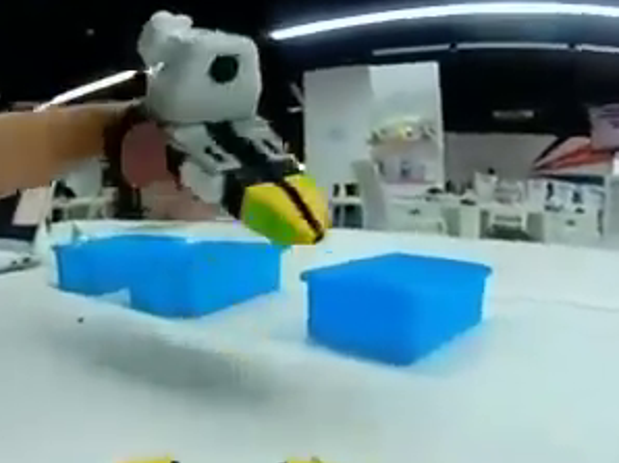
Q: Depth to the spot at (424, 69), please.
1) 405 centimeters 2) 616 centimeters
A: 1
Q: What's the camera-distance offset of the spot at (67, 250) beyond the spot at (291, 401)?
1) 46 centimeters 2) 26 centimeters
A: 2
Q: depth check: the spot at (460, 13) beyond the spot at (584, 75)?
1) No 2) Yes
A: 1
Q: What's the depth to the spot at (90, 32)?
1) 243 centimeters 2) 366 centimeters
A: 2
Q: How far is the spot at (252, 291) from where the picture was taken?
1) 79 centimeters 2) 31 centimeters 3) 49 centimeters
A: 3
